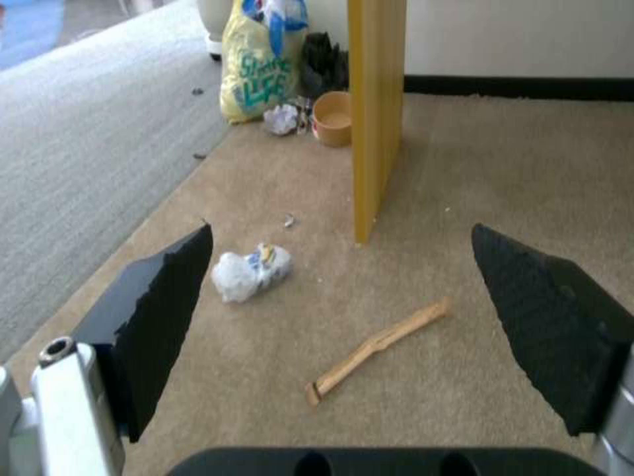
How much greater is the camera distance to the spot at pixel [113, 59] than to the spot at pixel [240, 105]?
36.8 inches
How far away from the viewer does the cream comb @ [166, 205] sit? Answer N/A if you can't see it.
N/A
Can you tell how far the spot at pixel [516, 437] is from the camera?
16.0 inches
